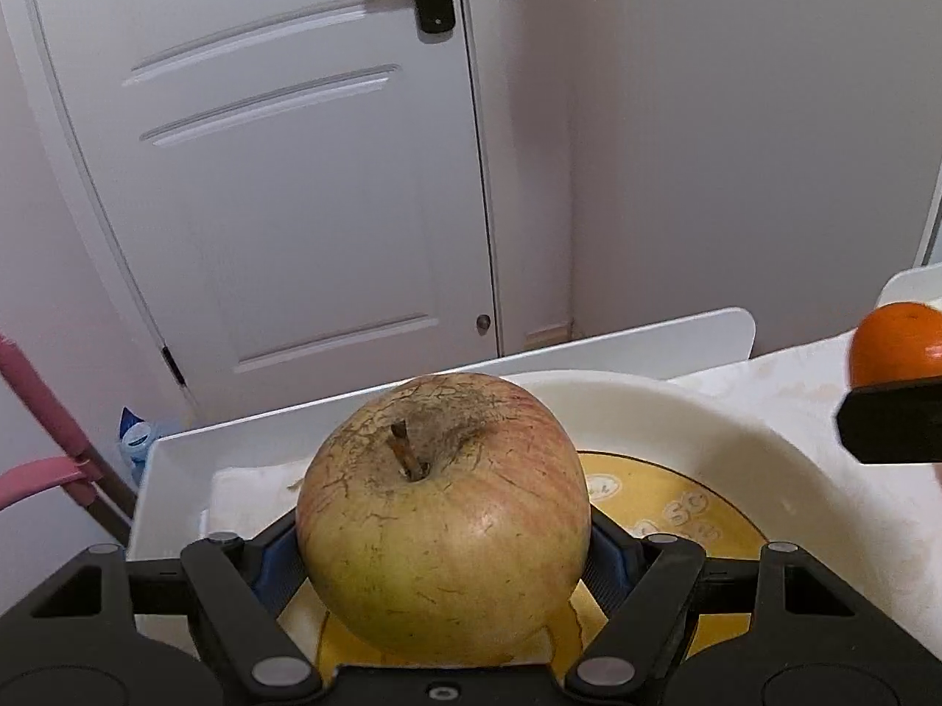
Operator: Excluding the object nearer the left edge of the view, which one remains, the orange at x=903, y=341 or the apple? Answer in JSON.
Robot: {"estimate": "the orange"}
Operator: If the camera were level and pointing due north, would the orange at x=903, y=341 be toward the west or east? Answer in JSON.
Robot: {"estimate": "east"}
